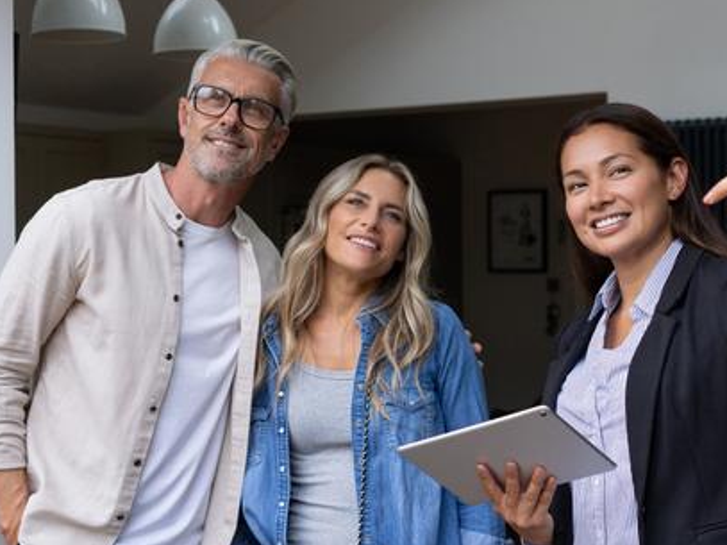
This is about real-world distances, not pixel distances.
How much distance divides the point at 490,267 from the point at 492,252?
11 cm

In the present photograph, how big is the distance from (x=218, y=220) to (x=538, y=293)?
8.36 m

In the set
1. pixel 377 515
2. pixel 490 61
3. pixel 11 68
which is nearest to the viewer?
pixel 377 515

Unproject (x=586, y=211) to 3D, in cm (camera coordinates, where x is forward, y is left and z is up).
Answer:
(188, -30, 8)

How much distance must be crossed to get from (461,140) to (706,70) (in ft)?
14.6

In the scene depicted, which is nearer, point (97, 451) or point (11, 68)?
point (97, 451)

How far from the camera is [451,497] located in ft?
7.36

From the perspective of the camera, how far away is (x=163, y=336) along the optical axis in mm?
2369

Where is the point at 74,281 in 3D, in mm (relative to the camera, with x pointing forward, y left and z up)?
(2366, 481, -15)

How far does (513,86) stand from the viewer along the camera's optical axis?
7397 millimetres

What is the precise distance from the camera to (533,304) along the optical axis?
35.2ft

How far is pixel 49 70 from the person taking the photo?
7918 millimetres

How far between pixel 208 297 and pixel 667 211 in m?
0.88

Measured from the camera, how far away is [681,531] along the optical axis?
172 cm

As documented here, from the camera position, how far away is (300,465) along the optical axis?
223 cm

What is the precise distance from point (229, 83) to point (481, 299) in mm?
8681

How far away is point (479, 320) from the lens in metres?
11.0

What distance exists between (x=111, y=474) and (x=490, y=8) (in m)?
5.53

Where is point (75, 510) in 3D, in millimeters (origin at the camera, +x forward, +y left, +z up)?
(2320, 471, -390)

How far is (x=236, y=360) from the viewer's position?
239cm

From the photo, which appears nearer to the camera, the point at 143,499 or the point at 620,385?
the point at 620,385

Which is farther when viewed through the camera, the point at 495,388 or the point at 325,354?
the point at 495,388

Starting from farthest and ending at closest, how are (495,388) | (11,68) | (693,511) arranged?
(495,388) > (11,68) > (693,511)
